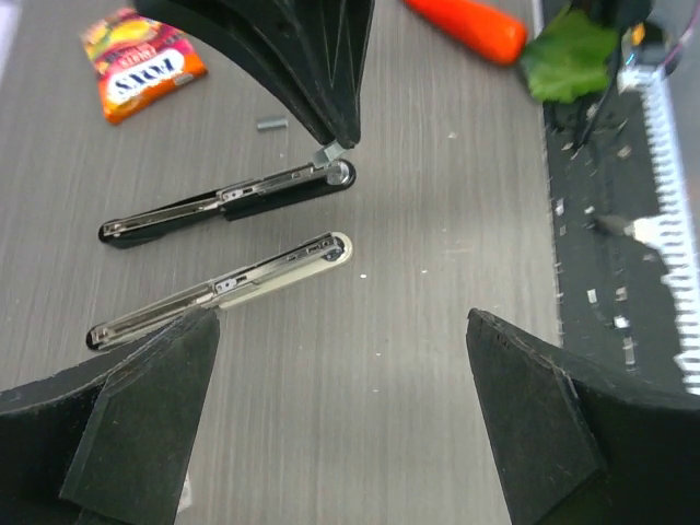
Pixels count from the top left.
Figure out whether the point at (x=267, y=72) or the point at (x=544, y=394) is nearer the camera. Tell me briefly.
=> Closer: the point at (x=544, y=394)
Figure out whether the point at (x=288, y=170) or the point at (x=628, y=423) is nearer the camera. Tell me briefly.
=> Closer: the point at (x=628, y=423)
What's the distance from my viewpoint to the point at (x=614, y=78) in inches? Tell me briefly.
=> It's roughly 17.8 in from the lens.
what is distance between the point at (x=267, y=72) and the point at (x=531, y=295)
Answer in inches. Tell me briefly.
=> I get 12.9 in.
